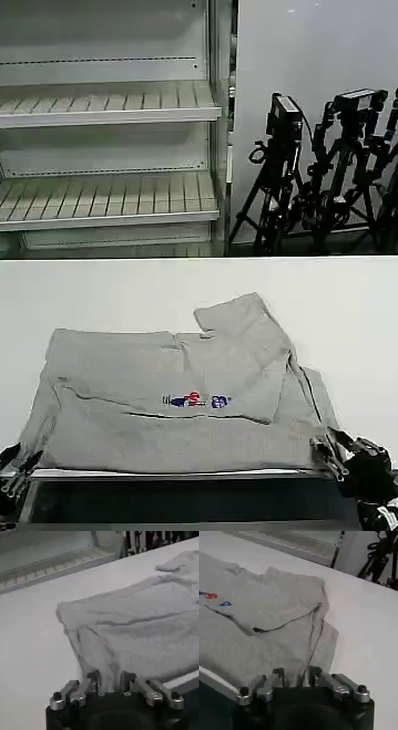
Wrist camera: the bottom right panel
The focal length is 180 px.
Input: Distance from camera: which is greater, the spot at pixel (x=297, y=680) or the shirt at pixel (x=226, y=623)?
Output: the shirt at pixel (x=226, y=623)
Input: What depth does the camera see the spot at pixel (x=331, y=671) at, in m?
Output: 0.277m
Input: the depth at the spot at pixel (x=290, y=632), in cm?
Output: 33.0cm
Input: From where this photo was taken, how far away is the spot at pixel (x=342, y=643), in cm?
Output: 33.7cm
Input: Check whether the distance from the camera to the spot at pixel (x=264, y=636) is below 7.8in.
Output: no
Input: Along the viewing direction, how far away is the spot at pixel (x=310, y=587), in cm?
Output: 48.7cm
